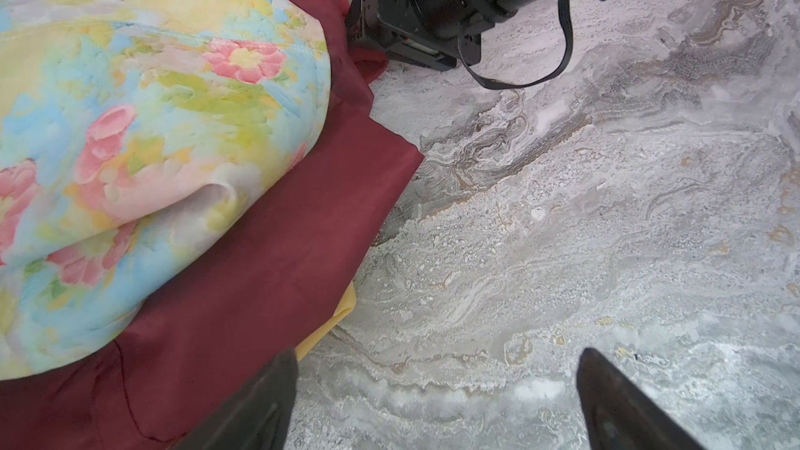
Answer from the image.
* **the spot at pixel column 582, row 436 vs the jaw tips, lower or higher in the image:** lower
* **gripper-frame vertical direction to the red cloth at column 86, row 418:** down
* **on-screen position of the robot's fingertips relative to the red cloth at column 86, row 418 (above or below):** above
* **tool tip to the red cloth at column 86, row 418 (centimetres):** 23
